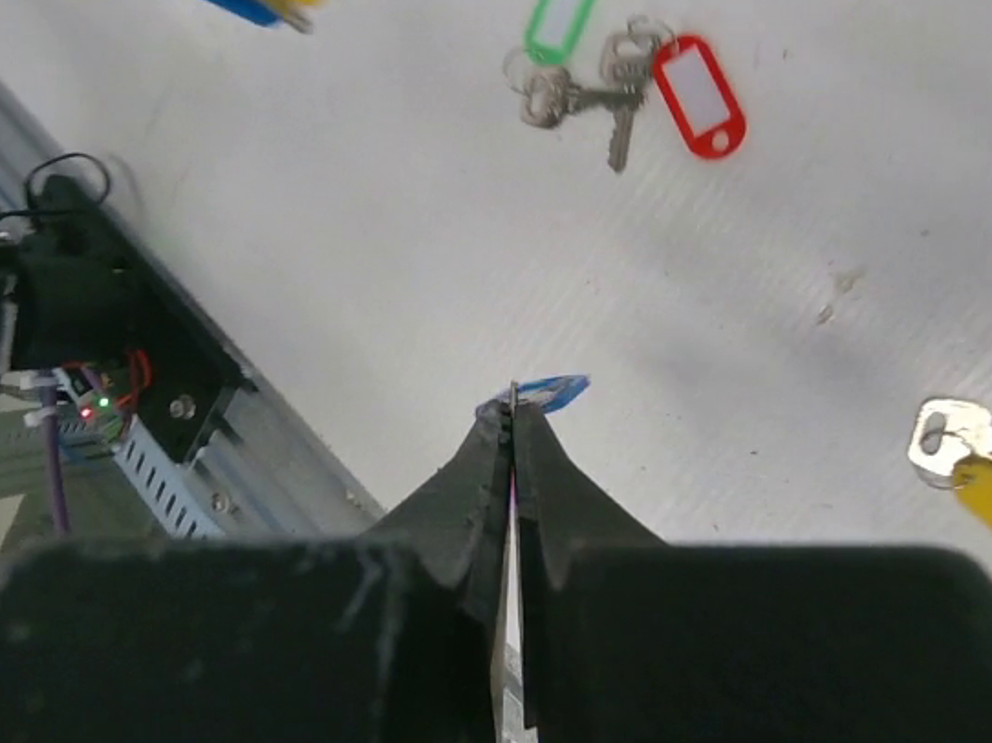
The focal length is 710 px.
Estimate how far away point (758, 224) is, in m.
0.25
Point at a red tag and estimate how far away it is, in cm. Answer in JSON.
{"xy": [690, 79], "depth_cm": 26.0}
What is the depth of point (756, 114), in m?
0.25
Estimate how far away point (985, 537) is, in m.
0.22
